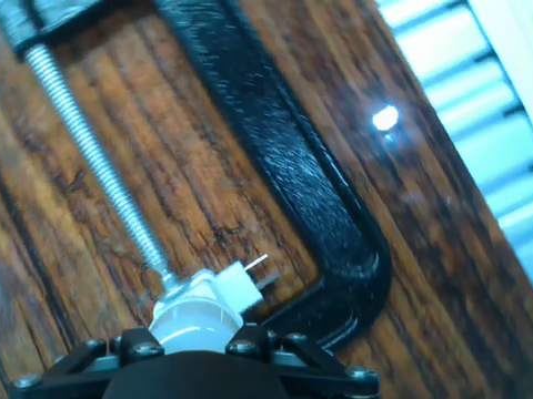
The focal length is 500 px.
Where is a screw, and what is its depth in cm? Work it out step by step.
Position in the image: (39, 57)
Edges: (32, 47), (173, 288)
Apparent size = sqrt((173 - 32)^2 + (288 - 47)^2) = 279 px
Physical size ≈ 17.9 cm
Distance = focal length * physical size / apparent size = 500 * 17.9 / 279 = 32.1 cm
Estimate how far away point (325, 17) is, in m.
0.32
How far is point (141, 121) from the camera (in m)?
0.33
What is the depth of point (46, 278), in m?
0.34
